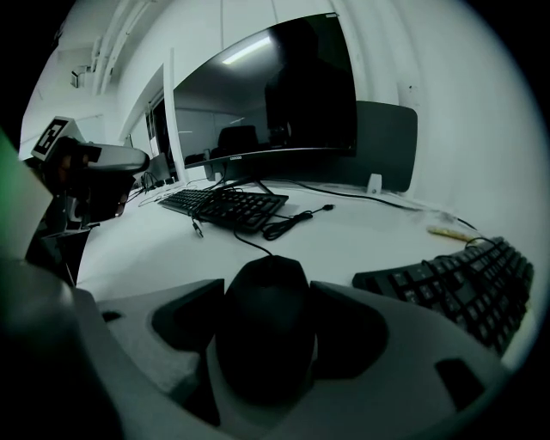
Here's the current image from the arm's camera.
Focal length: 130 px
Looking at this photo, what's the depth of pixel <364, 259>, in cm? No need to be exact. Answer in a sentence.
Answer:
Pixel <364, 259> is at a depth of 14 cm.
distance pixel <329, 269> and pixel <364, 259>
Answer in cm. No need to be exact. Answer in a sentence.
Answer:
The estimated distance from pixel <364, 259> to pixel <329, 269> is 5 cm.
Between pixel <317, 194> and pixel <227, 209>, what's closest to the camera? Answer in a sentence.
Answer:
Of pixel <317, 194> and pixel <227, 209>, the camera is closer to pixel <227, 209>.
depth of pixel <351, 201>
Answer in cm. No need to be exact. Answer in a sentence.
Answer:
The distance between the lens and pixel <351, 201> is 28 cm.
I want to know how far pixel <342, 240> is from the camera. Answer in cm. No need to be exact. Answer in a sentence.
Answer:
Pixel <342, 240> is at a depth of 17 cm.
